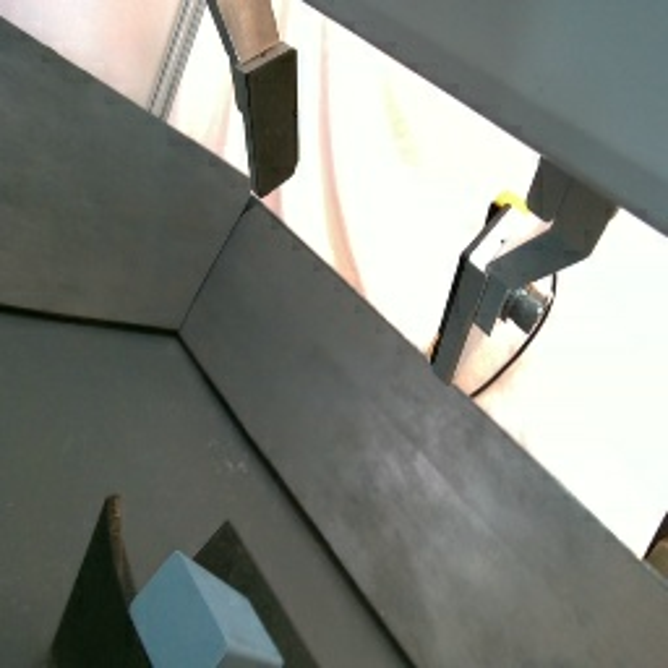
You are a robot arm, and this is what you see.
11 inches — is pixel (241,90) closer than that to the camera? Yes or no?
Yes
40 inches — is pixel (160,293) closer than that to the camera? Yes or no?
Yes
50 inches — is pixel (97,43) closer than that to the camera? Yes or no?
Yes
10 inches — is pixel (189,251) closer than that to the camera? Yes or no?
No
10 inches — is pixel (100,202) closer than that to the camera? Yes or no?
No
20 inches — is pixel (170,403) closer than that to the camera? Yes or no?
Yes
